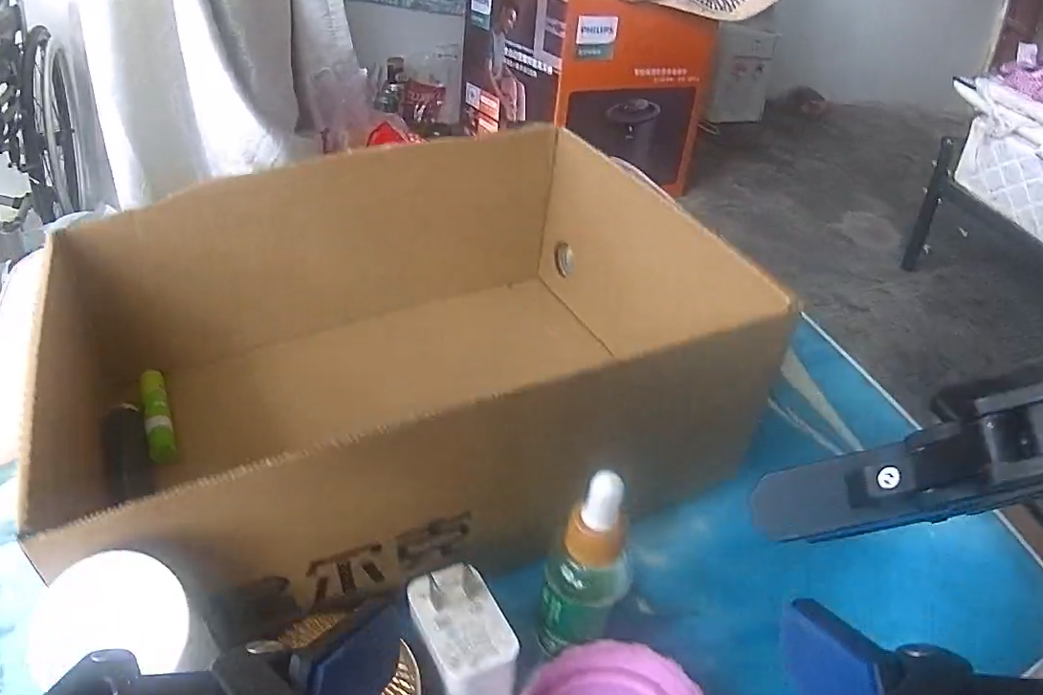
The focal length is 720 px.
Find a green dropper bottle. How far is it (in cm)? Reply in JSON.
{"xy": [589, 566], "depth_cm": 25.1}
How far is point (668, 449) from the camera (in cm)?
32.2
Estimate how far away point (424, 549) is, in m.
0.273
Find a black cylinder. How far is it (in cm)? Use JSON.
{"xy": [122, 446], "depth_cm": 31.0}
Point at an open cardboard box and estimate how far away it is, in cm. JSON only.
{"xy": [412, 451], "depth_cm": 23.6}
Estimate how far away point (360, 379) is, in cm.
40.9
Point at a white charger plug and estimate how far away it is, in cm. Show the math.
Position in the image: (465, 642)
Endpoints: (431, 662), (513, 632)
Apparent span = √((513 - 431)² + (662 - 632)²) = 87 px
Physical span ≈ 3.1 cm
Distance = focal length × physical span / apparent span = 720 × 3.1 / 87 = 25.7 cm
